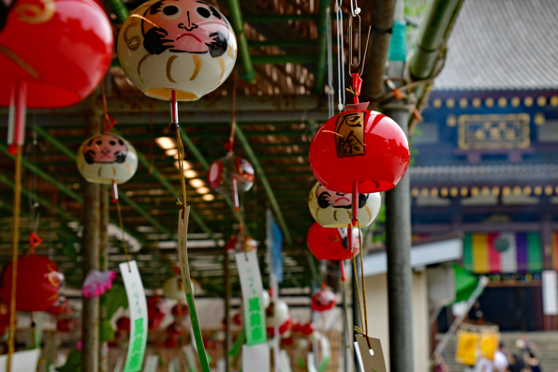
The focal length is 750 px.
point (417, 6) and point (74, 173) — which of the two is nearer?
point (74, 173)

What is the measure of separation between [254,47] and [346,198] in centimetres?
212

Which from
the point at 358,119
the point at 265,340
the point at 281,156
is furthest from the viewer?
the point at 281,156

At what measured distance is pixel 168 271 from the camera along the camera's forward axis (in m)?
14.3

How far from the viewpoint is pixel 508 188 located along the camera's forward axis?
20.2m

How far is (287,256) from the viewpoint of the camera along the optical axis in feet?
40.7

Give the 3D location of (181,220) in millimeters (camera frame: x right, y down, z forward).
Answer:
(-330, 116, 2548)

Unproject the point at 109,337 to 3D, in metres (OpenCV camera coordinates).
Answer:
(-1.21, 1.08, 5.43)

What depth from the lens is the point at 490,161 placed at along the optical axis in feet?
70.0

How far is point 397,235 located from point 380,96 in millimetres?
819

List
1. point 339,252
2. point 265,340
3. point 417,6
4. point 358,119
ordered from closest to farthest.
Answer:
point 358,119
point 339,252
point 265,340
point 417,6

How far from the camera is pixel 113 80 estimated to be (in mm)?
5803

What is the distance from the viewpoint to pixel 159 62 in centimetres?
208

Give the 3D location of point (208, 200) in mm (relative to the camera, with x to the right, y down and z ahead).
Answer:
(-838, 176, 8957)

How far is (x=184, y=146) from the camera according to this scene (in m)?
6.14

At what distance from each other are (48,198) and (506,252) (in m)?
15.4

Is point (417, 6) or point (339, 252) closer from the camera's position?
point (339, 252)

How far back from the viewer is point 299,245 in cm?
1120

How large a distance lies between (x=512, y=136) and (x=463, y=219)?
9.13 ft

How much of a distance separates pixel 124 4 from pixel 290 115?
1234 mm

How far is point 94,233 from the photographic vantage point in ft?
16.4

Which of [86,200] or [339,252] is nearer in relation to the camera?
[339,252]

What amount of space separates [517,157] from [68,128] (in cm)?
1751
